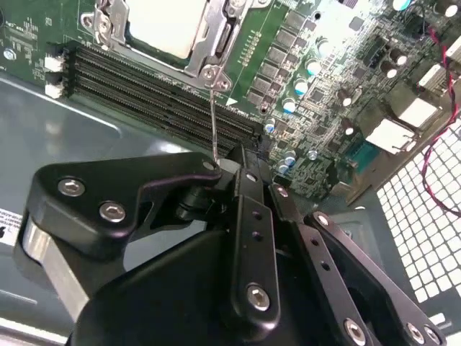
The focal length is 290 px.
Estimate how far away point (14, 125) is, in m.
0.182
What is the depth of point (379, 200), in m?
0.181
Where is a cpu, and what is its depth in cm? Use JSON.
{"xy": [162, 24], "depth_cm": 16.6}
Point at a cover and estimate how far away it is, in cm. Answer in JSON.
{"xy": [207, 43], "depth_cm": 17.1}
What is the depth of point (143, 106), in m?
0.209
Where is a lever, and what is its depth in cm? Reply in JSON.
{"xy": [214, 116], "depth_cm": 20.4}
